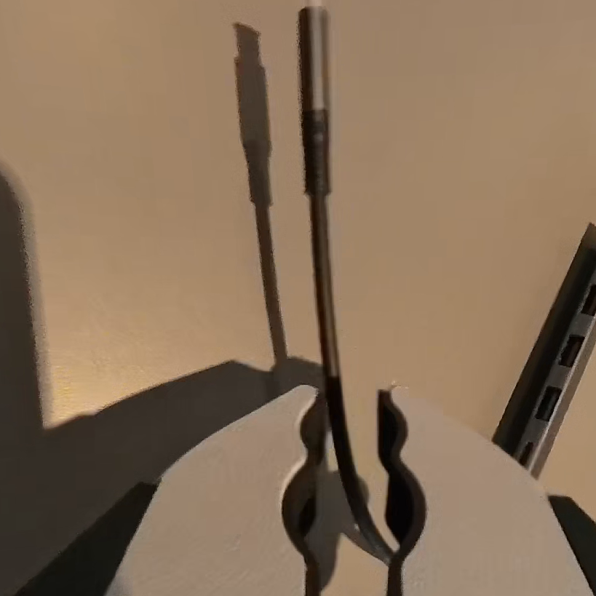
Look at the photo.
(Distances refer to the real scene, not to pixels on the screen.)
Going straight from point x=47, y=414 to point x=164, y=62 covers 0.093m.
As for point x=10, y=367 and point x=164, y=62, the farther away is point x=164, y=62.
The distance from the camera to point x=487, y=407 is 0.196m.
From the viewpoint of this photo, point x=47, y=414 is 0.142m away.
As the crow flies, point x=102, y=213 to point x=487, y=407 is 0.133m.
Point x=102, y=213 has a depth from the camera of 0.156m.
